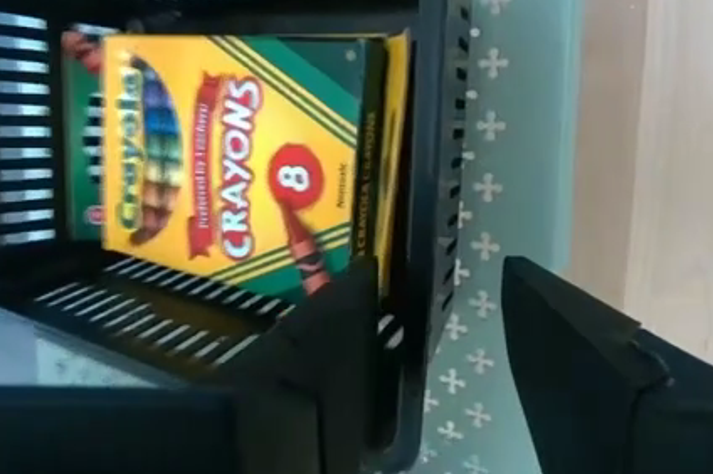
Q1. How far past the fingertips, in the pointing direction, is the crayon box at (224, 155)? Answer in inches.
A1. About 2.0 inches.

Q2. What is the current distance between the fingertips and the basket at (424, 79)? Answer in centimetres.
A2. About 4.1 centimetres.

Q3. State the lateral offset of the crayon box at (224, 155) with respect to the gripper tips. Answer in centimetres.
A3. Left: 5.7 centimetres.

